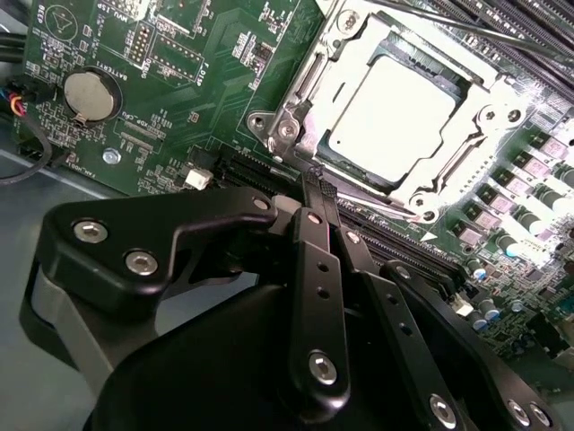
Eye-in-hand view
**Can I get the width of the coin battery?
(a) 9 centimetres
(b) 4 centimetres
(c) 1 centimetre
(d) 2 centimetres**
d

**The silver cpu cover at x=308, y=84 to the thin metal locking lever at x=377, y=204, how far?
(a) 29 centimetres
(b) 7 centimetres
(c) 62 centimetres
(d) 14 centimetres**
b

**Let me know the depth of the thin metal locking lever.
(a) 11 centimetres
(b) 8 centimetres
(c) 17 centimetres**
c

